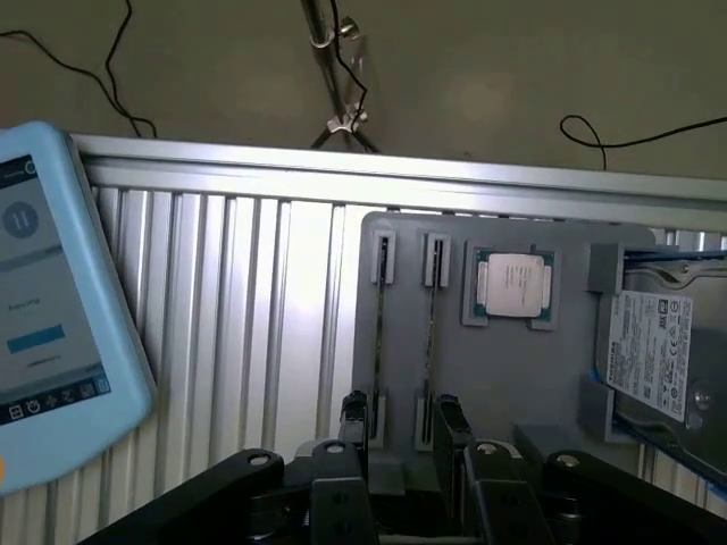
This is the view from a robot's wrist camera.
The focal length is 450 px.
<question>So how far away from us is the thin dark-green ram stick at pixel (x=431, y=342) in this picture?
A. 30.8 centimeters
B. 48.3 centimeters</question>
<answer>A</answer>
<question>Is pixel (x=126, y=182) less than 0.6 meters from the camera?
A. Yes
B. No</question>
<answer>A</answer>
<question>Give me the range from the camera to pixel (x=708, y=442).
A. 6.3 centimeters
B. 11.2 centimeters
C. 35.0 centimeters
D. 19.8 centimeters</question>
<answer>D</answer>
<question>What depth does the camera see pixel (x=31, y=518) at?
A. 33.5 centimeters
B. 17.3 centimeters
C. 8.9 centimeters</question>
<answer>A</answer>
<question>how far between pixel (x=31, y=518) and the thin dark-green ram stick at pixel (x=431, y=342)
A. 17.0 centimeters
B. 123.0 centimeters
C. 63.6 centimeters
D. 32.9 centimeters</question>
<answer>D</answer>
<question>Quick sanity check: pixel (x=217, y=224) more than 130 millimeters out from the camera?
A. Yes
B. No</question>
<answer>A</answer>
